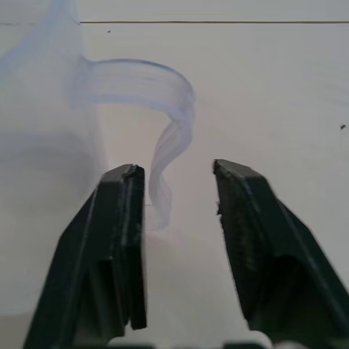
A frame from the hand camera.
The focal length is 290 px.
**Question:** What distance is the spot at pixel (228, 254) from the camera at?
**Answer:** 0.086 meters

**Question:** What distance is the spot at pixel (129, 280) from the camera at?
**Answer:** 0.062 meters

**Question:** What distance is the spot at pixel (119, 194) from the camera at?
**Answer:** 0.067 meters

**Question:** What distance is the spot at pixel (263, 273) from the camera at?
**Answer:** 0.061 meters

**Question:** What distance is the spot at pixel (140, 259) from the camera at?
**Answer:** 0.061 meters

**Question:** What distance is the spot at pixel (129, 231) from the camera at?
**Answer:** 0.061 meters

